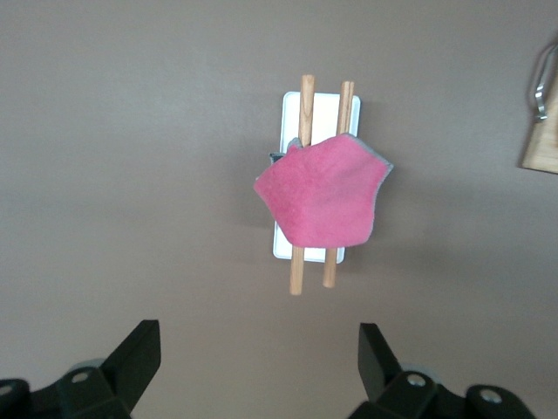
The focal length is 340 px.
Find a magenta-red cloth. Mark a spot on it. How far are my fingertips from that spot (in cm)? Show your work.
Where the fingertips would meet: at (260, 341), depth ≈ 16.4 cm
Magenta-red cloth: at (318, 191), depth ≈ 35.6 cm
Ahead = object depth - fingertip depth = 35.6 - 16.4 = 19.2 cm
Right of the fingertips ≈ 4.9 cm
Down from the fingertips ≈ -8.5 cm
Straight-line distance = √(ahead² + right² + down²) = √(19.2² + 4.9² + (-8.5)²) = 21.6 cm
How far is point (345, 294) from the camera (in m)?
0.523
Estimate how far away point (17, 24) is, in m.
0.482
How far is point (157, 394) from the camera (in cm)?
58.4
